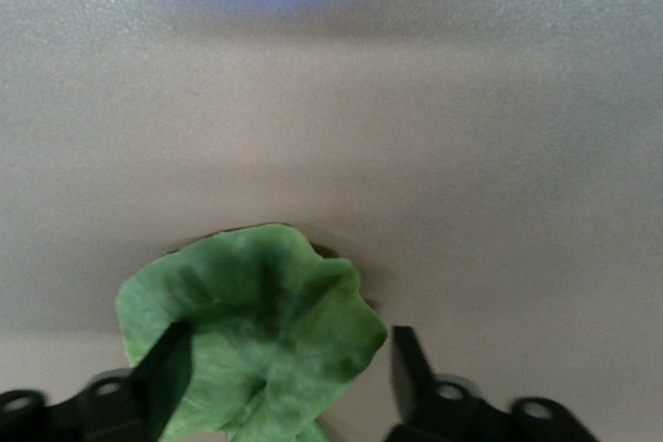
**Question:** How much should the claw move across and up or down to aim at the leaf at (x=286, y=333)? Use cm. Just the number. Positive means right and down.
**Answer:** 0.0, -1.6

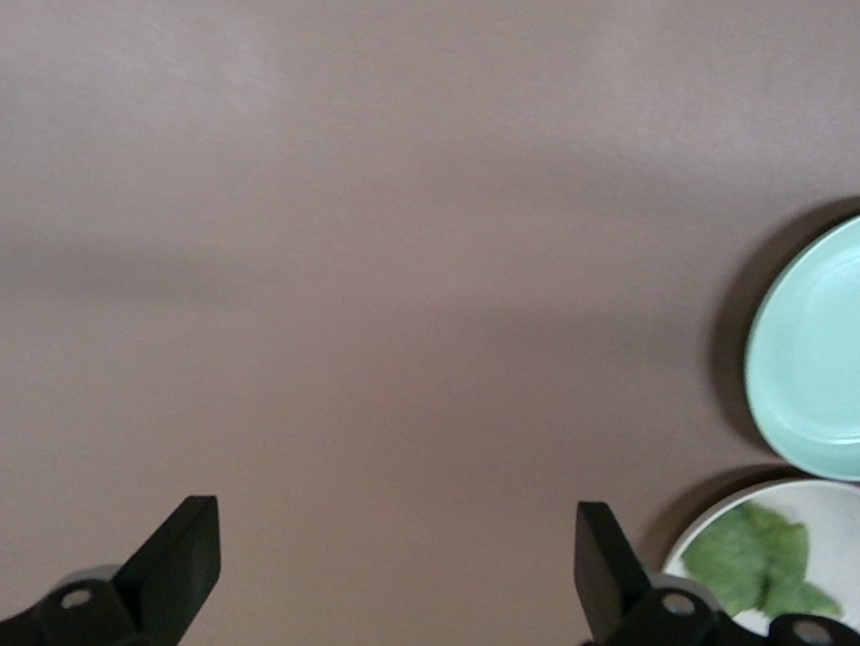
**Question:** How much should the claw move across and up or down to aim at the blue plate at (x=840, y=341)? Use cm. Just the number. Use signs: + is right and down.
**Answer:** 28.8, -1.3

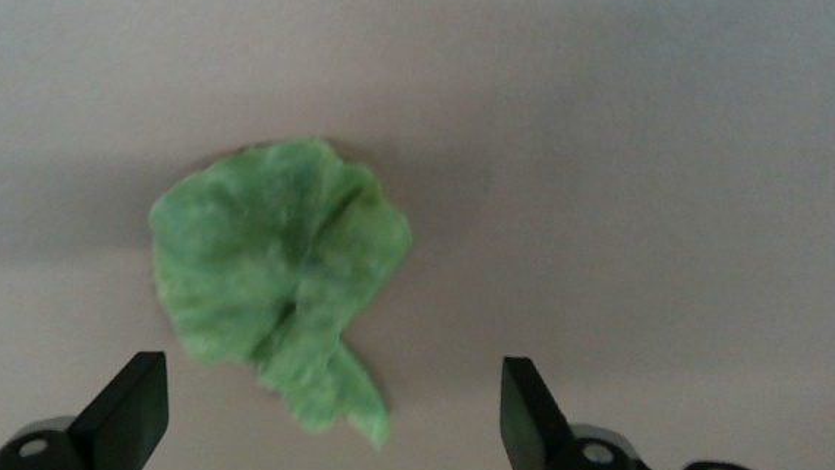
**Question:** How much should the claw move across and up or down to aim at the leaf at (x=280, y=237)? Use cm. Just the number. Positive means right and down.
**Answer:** -2.3, -3.3

